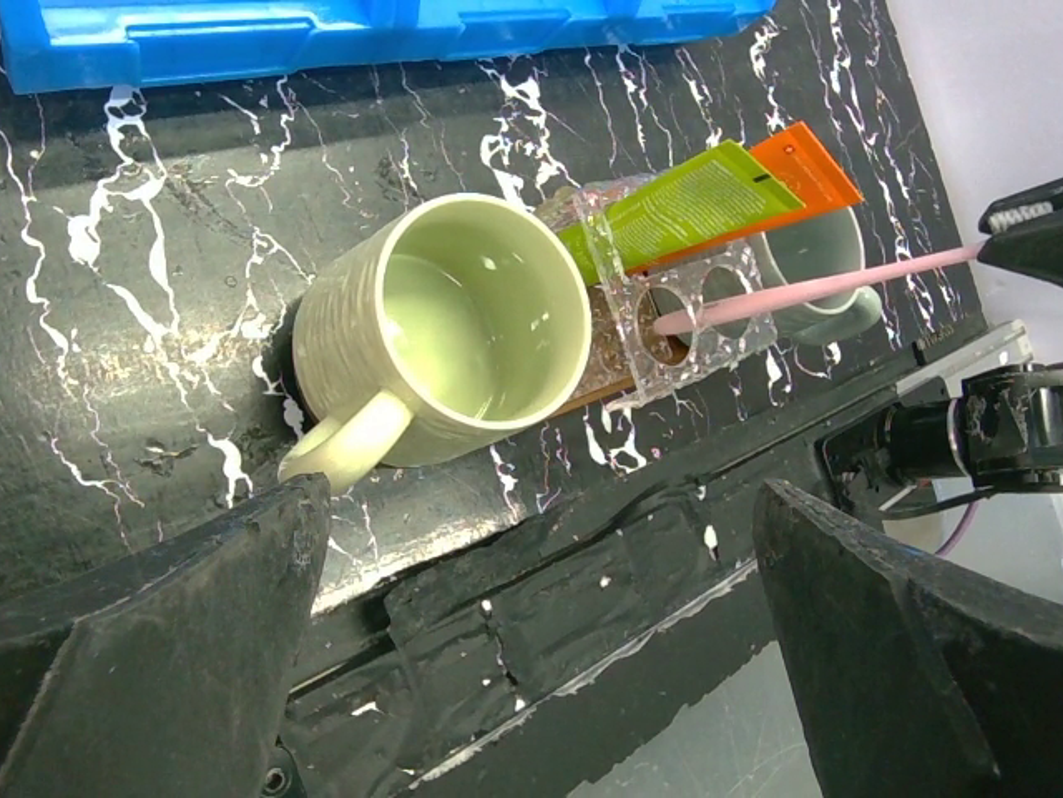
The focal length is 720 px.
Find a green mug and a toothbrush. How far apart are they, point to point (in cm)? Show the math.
Green mug: at (442, 323), depth ≈ 34.0 cm
Toothbrush: at (756, 303), depth ≈ 32.5 cm
Difference in the image plane ≈ 14.4 cm
Depth difference = 34.0 − 32.5 = 1.5 cm
Total distance = √(difference in the image plane² + depth difference²) = √(14.4² + 1.5²) = 14.5 cm
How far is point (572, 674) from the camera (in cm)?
39.5
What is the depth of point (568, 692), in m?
0.390
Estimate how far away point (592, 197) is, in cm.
30.9
